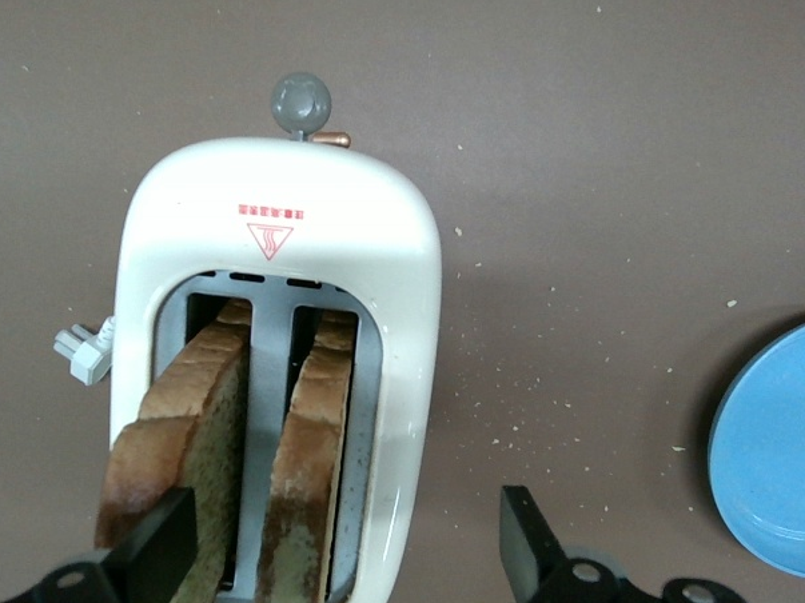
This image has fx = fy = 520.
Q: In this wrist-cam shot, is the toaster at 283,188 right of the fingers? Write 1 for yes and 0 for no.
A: 0
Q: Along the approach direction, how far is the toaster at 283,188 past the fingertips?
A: 3.1 centimetres
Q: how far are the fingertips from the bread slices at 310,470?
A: 2.6 centimetres
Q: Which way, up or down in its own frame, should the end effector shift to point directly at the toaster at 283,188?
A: up
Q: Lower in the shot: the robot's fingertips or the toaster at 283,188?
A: the robot's fingertips
